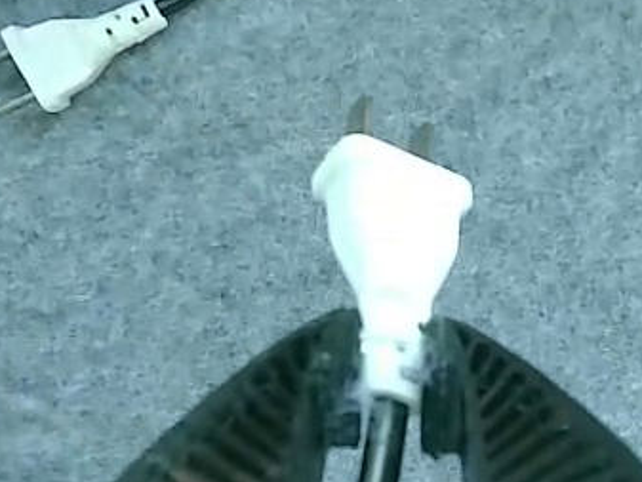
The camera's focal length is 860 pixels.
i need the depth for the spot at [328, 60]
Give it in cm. 24 centimeters.
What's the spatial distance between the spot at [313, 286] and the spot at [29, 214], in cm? 8 centimeters.
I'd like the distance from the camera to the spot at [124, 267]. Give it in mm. 251 millimeters.
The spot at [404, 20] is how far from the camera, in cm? 23 centimeters.
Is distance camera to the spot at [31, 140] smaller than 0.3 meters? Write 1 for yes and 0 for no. 1
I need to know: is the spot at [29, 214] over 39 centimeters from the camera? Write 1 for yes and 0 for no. 0
